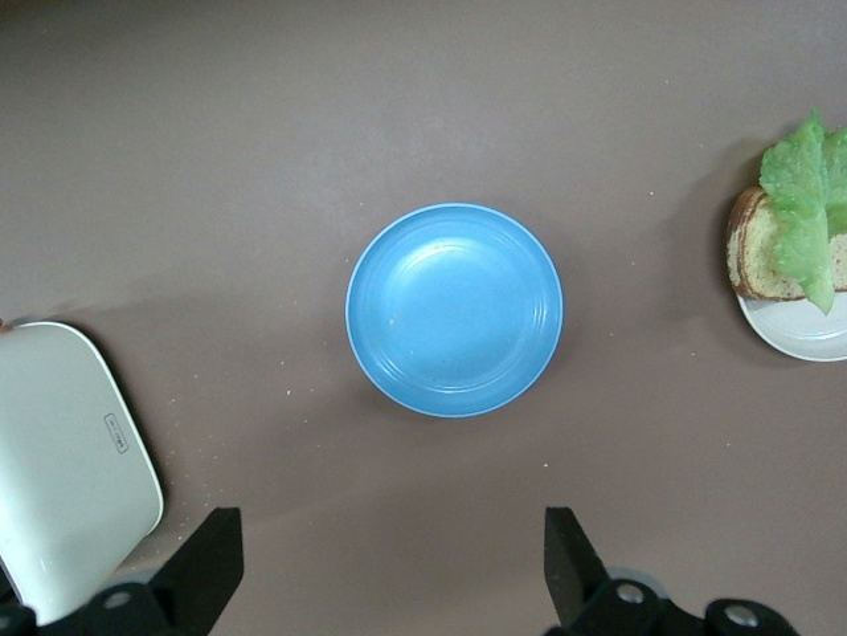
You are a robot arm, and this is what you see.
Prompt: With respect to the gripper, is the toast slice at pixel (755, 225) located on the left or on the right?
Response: right

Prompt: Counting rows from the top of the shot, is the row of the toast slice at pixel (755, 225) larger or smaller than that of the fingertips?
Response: smaller

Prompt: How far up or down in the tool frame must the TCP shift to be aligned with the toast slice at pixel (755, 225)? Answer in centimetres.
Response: 12.2 cm up

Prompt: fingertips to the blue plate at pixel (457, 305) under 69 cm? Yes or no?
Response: yes

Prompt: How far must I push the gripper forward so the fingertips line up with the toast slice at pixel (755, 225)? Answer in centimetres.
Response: 28.3 cm

